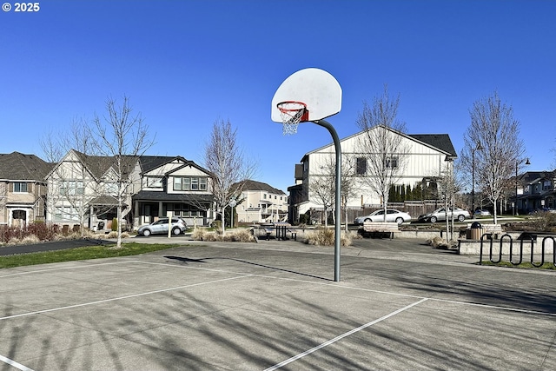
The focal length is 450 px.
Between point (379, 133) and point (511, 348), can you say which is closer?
point (511, 348)

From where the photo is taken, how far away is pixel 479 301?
9.15 meters

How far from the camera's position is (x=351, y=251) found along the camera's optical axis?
2009cm

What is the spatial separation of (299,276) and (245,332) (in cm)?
579

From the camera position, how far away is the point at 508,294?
9930 millimetres

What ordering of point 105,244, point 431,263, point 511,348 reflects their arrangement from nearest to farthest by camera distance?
1. point 511,348
2. point 431,263
3. point 105,244

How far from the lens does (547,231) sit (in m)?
29.0

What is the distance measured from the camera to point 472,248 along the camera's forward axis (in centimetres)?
1986

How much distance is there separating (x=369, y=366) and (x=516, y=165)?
31047mm

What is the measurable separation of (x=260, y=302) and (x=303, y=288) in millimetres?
1870

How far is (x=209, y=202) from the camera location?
48.5m

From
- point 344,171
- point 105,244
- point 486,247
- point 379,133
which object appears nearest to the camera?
point 486,247

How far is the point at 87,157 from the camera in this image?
1394 inches

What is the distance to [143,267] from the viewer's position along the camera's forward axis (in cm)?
1482

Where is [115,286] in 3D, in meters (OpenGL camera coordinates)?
(-3.94, -2.44, -10.99)

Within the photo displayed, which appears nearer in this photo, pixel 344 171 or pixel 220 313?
pixel 220 313

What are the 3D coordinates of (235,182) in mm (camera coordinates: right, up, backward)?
(-2852, 235, -30781)

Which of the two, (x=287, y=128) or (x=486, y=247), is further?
(x=486, y=247)

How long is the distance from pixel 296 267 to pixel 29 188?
4392 centimetres

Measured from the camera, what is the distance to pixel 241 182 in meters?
32.8

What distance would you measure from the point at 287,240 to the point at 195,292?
17554 millimetres

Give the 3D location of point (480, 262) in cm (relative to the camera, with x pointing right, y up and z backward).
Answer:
(697, -266, -1562)

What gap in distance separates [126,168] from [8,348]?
20558mm
